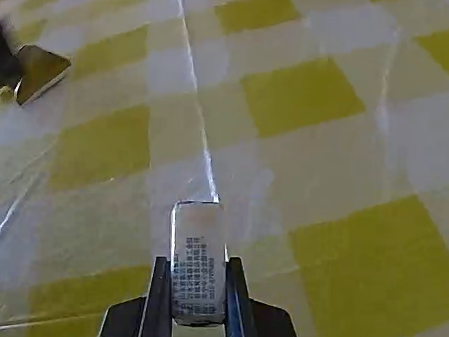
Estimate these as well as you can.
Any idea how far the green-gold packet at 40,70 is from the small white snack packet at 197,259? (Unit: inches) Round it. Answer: 9 in.
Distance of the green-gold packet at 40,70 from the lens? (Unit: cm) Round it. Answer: 29 cm.
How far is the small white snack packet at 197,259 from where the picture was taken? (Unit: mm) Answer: 111 mm.
